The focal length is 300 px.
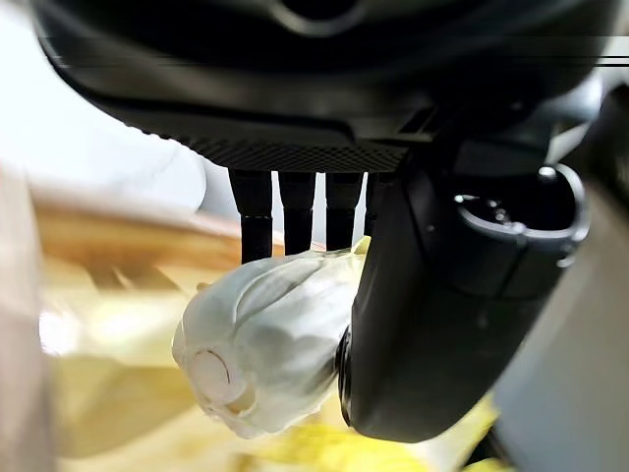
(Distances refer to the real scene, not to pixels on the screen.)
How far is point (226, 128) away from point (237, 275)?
0.046 m

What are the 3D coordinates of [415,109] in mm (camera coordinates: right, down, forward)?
(15, -24, 52)

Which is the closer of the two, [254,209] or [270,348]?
[270,348]

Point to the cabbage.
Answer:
(257, 348)

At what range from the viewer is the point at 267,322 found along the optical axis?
8.6 centimetres

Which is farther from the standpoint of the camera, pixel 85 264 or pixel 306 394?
pixel 85 264

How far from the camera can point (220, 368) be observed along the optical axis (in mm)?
89

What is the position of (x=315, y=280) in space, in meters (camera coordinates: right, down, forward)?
(-0.004, 0.011, 0.097)

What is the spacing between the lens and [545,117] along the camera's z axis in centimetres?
4.5

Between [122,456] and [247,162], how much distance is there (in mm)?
181

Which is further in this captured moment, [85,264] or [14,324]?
[85,264]

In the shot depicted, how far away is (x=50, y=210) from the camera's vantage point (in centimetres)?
18.0

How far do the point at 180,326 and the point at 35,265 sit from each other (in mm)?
151

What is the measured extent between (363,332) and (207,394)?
5.6 centimetres

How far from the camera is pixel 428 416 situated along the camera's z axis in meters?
0.066

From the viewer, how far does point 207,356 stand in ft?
0.294

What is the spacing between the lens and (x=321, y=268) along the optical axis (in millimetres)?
101

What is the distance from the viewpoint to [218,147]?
0.073 metres
